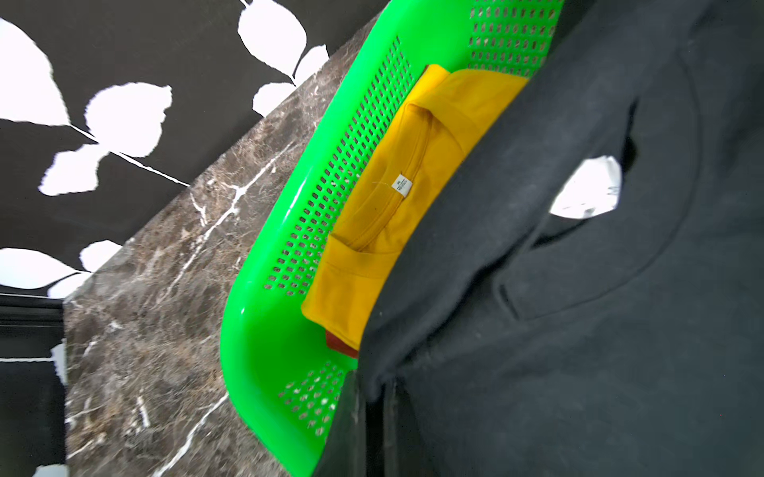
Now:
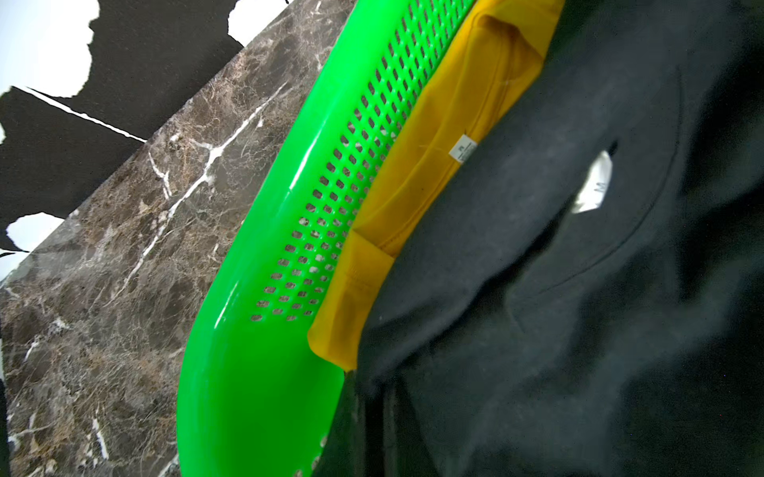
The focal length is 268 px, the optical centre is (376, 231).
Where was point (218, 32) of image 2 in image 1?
[245, 108]
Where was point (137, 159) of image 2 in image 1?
[182, 199]
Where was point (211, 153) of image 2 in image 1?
[237, 192]
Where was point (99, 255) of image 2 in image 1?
[149, 271]
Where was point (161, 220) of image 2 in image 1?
[198, 242]
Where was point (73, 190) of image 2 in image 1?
[132, 223]
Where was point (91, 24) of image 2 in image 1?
[164, 110]
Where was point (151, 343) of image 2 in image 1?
[187, 334]
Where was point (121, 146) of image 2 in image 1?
[171, 189]
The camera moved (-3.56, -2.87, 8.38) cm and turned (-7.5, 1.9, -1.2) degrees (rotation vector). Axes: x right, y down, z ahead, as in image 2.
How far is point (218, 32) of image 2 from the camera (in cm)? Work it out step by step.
Same point in image 1: (245, 108)
Lens distortion: small, but non-square pixels can throw off triangulation
Depth by eye: about 27.5 cm
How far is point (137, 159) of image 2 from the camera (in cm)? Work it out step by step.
Same point in image 1: (182, 199)
Lens distortion: small
Corrected for the turn = (182, 199) rotated by (7.5, -1.9, 1.2) degrees = (164, 157)
Disparity in x = 164 - 137 = 27 px
Pixels from centre = 164 - 376 = -212 px
Depth = (focal length * move right - pixels from centre * move ahead) / disparity = (268 * (-3.56) - (-212) * 8.38) / 27 = (-954.08 - (-1776.56)) / 27 = 822.48 / 27 = 30.5 cm
